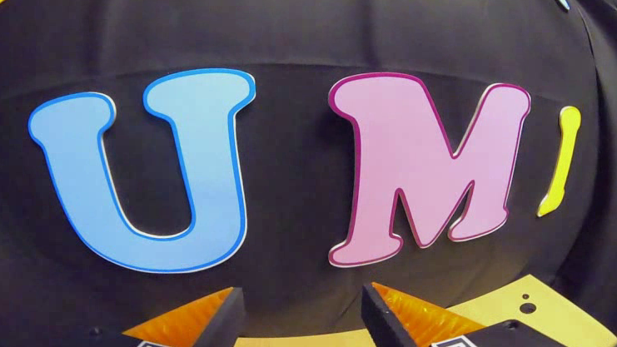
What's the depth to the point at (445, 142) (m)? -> 0.329 metres.
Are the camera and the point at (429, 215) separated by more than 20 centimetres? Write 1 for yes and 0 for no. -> 1
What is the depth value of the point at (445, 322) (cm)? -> 8.9 centimetres.
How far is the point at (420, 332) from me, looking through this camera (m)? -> 0.085 metres.
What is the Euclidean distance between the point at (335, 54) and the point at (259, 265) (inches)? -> 13.5 inches.
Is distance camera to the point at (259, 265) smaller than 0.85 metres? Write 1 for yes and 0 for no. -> 1
